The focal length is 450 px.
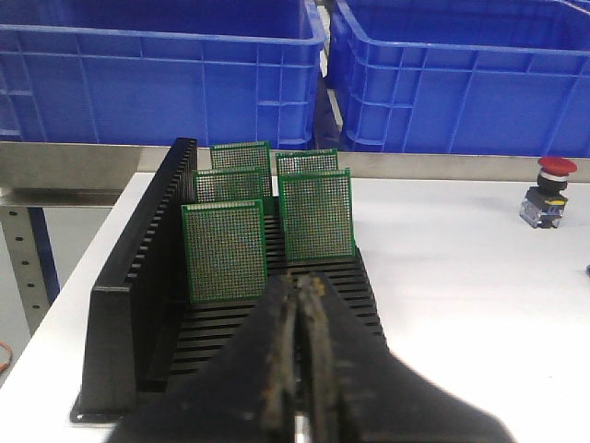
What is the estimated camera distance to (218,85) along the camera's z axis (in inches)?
21.60

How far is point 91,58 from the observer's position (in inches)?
20.46

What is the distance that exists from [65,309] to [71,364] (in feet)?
0.20

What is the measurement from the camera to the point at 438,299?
40.0 centimetres

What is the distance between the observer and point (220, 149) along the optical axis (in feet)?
1.49

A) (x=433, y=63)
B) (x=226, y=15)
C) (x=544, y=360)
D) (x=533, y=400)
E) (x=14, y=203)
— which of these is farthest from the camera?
(x=226, y=15)

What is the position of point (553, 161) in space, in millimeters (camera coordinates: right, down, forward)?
(284, -44, 503)

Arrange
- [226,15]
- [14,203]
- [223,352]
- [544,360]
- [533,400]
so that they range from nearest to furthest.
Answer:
[223,352] < [533,400] < [544,360] < [14,203] < [226,15]

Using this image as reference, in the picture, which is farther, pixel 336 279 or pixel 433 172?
pixel 433 172

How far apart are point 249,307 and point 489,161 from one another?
1.431ft

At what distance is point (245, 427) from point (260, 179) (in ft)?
1.15

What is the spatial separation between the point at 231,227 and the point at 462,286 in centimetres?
22.4

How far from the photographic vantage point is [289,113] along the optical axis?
0.58m

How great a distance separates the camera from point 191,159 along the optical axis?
43.7 centimetres

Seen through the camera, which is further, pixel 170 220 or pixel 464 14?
pixel 464 14

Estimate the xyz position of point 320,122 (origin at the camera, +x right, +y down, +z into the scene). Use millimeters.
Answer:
(37, -119, 681)

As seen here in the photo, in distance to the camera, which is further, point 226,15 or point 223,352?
point 226,15

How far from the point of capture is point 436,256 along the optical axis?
461 mm

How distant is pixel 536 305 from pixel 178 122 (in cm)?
44.5

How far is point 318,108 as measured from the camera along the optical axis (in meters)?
0.72

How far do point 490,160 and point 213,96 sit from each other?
38.3 cm

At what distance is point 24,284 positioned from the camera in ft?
2.67

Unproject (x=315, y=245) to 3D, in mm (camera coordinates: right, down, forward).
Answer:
(17, 38, 389)
